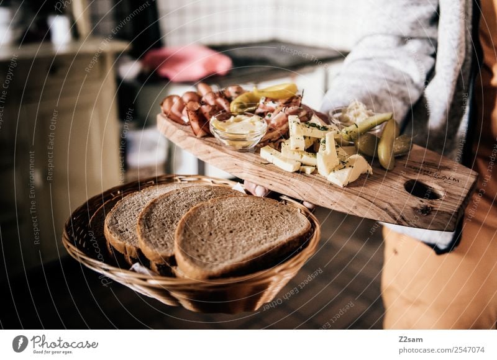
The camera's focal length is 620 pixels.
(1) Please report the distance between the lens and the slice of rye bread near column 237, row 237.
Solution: 0.612 m
